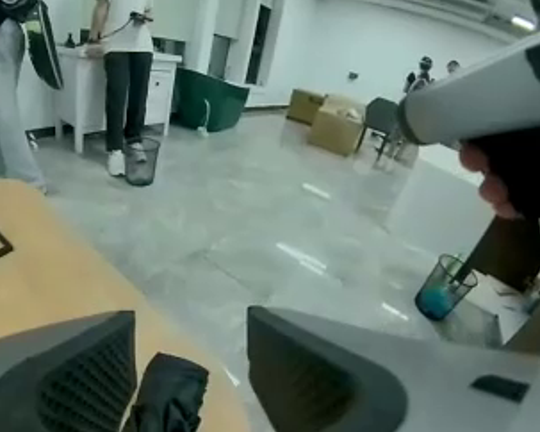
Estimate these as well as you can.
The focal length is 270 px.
the depth at pixel 373,209 in metres?

2.2 m

the depth at pixel 0,250 in metres?

0.4 m

the depth at pixel 275,125 in metres?

3.7 m

the depth at pixel 273,206 in metres?

1.8 m

the depth at pixel 79,75 in metres?

1.3 m

the depth at pixel 307,88 in metres?

5.3 m

Depth to pixel 188,129, please. Use metres.

2.7 m

